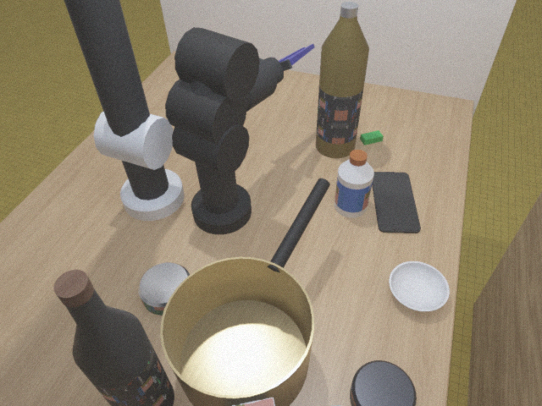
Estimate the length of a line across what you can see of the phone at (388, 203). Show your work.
Actual size ≈ 7.7 cm
Edge pixels: (375, 205), (414, 200)
Apparent size = √((414 - 375)² + (205 - 200)²) = 39 px
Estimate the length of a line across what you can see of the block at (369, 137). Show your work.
Actual size ≈ 5.1 cm
Edge pixels: (360, 140), (382, 135)
Apparent size = √((382 - 360)² + (140 - 135)²) = 23 px
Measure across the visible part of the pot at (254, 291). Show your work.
Actual size ≈ 17.9 cm
Edge pixels: (180, 283), (308, 297)
Apparent size = √((308 - 180)² + (297 - 283)²) = 129 px
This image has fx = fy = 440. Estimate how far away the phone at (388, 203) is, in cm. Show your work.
Depth = focal length · actual size / apparent size = 440 · 7.7 / 39 = 86.9 cm
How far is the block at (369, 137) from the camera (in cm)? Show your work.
Depth = focal length · actual size / apparent size = 440 · 5.1 / 23 = 97.6 cm
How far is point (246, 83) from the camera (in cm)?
66.3
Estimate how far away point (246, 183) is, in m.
0.92
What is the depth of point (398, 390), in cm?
58.8
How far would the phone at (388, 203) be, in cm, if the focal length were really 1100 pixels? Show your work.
Depth = focal length · actual size / apparent size = 1100 · 7.7 / 39 = 217.2 cm
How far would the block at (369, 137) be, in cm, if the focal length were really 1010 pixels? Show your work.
Depth = focal length · actual size / apparent size = 1010 · 5.1 / 23 = 224.0 cm
